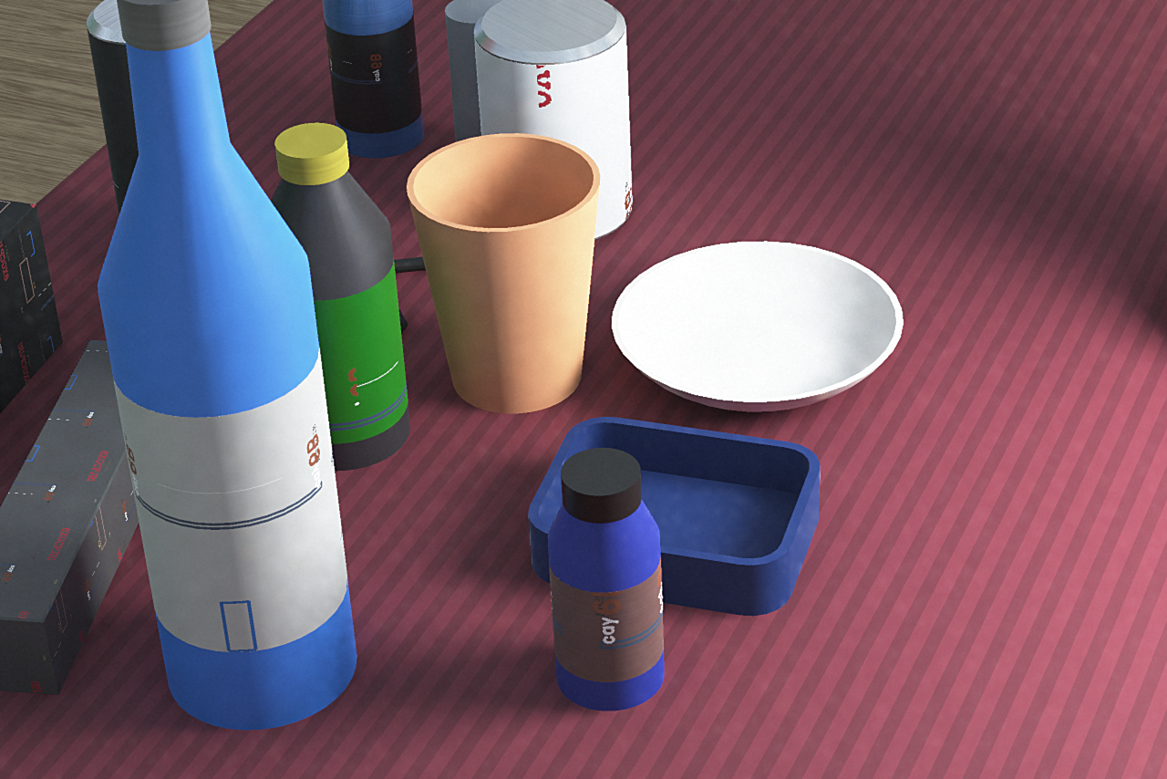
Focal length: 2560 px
1. Tell me how far into the scene the bowl at x=757, y=325 sits, measured from the camera.
1208 mm
2. Compared with the bottle at x=605, y=584, is the point at x=596, y=205 closer to the camera?
No
3. At what distance from the camera does the tray at x=706, y=510 appear?
1095 mm
4. Checking: how far is the point at x=268, y=161 from my camera right now?
1364 mm
5. Which one is more distant from the lens: the point at x=170, y=263 or the point at x=681, y=57?
The point at x=681, y=57
6. please estimate depth for the point at x=98, y=720
1006 mm
